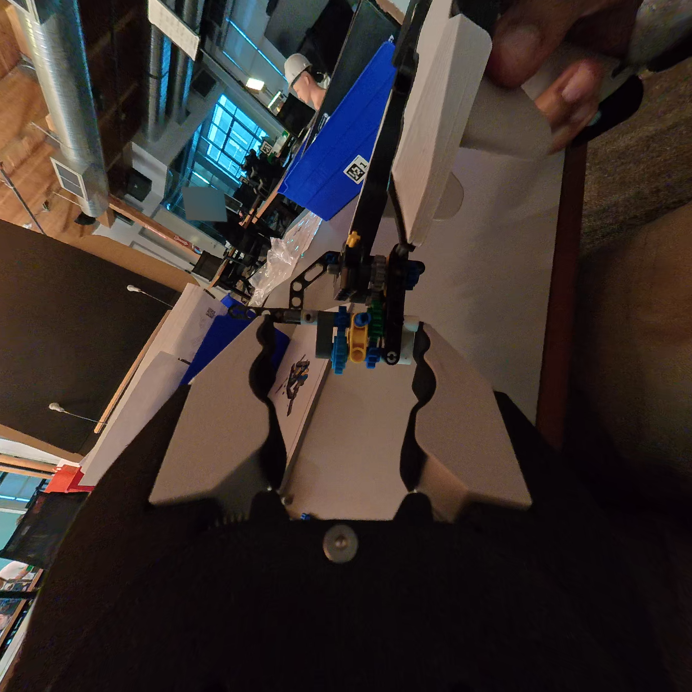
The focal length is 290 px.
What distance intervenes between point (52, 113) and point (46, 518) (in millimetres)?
4021

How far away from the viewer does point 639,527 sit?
140 millimetres

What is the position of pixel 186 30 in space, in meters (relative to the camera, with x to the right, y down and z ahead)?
(-1.111, -2.205, 2.026)

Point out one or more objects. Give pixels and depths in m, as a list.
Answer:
- plastic bag [277, 262]: 0.643 m

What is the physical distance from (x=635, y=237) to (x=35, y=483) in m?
7.05

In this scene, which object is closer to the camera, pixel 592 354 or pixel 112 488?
pixel 112 488

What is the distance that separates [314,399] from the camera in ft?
0.92

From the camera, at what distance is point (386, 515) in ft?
0.54

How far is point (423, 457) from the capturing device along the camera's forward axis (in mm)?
70

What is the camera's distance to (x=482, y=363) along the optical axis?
0.531 feet

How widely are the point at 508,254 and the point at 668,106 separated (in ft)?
4.25

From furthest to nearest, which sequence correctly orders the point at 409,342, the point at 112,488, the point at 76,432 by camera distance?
the point at 76,432, the point at 409,342, the point at 112,488

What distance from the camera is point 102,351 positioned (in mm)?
463

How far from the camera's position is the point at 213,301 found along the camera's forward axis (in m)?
0.36

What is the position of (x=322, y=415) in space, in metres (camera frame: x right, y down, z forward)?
(-0.021, 0.063, 0.263)

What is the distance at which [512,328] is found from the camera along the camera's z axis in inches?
6.19

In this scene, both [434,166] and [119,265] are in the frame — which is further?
[119,265]

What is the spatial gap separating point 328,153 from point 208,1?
286.41 inches
